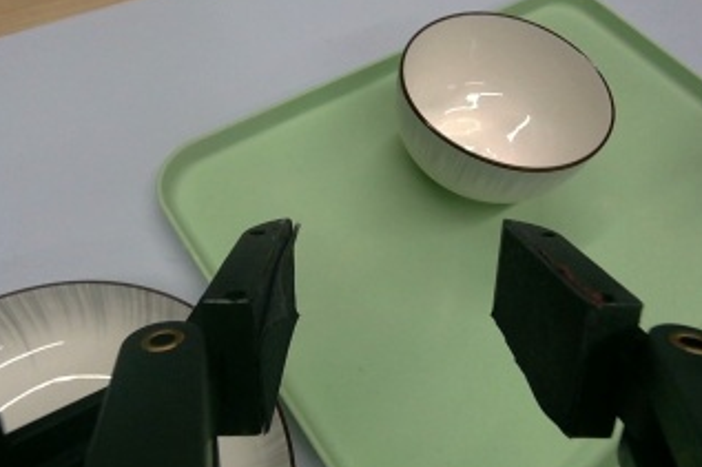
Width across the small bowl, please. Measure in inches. 4
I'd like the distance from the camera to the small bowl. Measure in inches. 12
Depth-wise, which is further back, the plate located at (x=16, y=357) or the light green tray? light green tray
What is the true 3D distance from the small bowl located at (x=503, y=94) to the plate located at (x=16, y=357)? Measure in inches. 12
